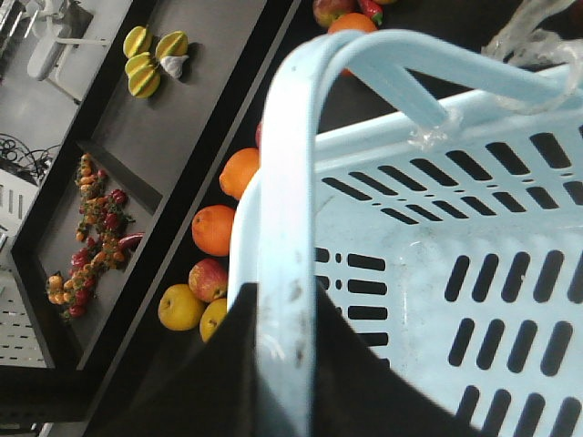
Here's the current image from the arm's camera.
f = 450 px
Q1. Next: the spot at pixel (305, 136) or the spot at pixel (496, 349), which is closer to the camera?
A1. the spot at pixel (305, 136)

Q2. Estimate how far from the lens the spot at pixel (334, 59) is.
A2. ~11 cm

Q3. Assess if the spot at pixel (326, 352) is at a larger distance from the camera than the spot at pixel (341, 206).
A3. no

